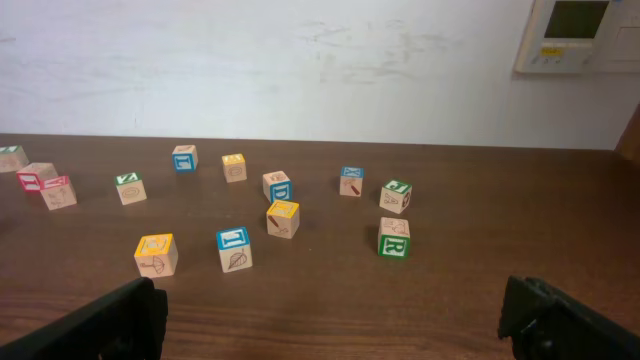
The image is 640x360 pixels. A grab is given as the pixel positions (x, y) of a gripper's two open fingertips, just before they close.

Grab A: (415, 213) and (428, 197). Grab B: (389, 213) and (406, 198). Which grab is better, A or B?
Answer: B

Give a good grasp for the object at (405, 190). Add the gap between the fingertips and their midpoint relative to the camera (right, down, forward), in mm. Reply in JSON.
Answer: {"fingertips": [[367, 196], [423, 212]], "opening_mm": 76, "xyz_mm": [101, 33, 424]}

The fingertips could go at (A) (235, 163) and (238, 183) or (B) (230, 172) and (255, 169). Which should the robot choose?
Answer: A

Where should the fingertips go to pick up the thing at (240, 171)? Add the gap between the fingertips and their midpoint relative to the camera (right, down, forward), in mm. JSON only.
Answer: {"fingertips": [[214, 169], [259, 171]], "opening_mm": 70, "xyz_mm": [-123, -13, 499]}

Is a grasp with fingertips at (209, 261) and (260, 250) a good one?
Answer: Yes

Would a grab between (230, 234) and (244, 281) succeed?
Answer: Yes

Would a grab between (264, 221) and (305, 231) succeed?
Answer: Yes

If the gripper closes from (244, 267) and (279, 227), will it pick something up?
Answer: No

